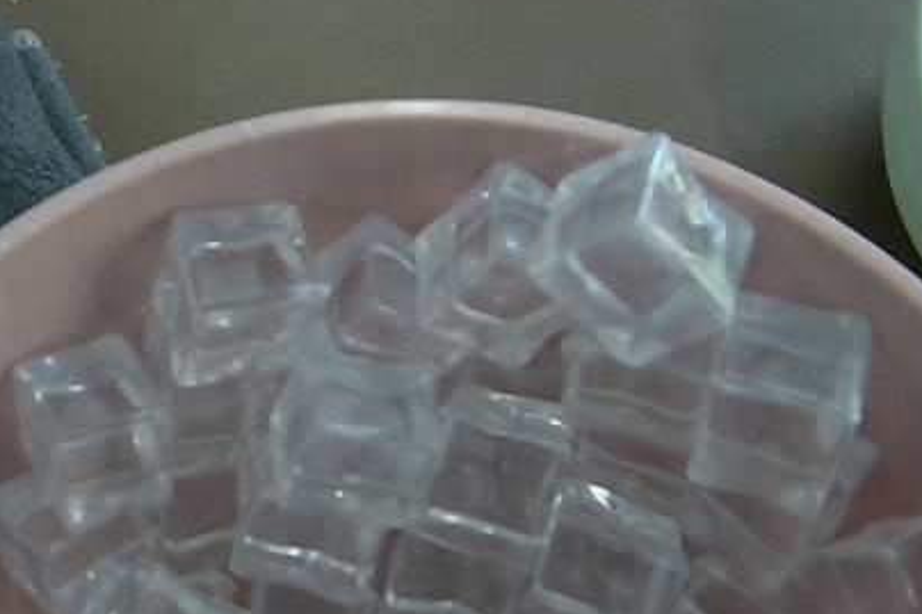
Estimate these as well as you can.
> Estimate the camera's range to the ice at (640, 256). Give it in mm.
Around 161 mm.
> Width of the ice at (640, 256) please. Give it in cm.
Around 3 cm, I'd say.
